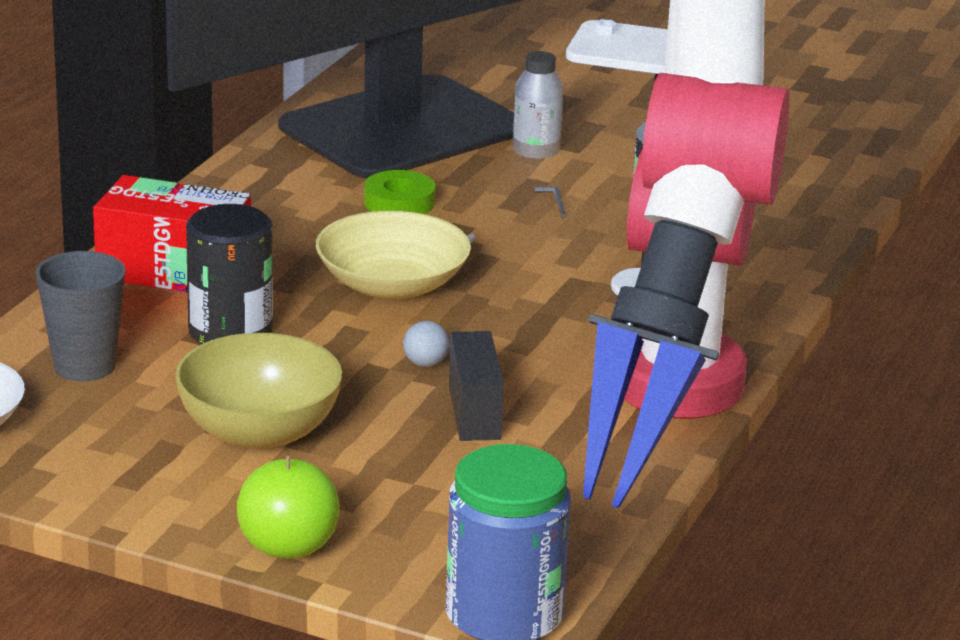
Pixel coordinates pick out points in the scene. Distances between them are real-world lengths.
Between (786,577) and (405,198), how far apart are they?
43.17 inches

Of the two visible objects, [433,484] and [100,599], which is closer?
[433,484]

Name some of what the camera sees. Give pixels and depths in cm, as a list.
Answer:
- can (229, 272): 219.5 cm
- cup (82, 312): 213.9 cm

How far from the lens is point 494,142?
8.632 ft

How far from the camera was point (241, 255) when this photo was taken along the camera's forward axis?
2190 mm

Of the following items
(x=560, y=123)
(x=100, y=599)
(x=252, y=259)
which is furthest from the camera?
(x=100, y=599)

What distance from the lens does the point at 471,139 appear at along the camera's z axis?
2.619 meters

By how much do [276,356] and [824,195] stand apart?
0.667 metres

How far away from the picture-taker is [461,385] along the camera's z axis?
2.091 meters

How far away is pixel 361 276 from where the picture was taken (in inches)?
89.89

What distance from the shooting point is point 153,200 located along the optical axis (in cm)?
232.5

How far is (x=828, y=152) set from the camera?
2645 mm

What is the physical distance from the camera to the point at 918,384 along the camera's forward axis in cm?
381.4

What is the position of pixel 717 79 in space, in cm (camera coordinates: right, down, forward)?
(17.2, -17.4, 185.9)

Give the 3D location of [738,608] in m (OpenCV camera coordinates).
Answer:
(0.330, 0.369, 3.286)

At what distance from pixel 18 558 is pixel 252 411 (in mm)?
1281

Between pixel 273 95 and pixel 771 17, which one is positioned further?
pixel 273 95

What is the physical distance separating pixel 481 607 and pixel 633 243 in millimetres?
397
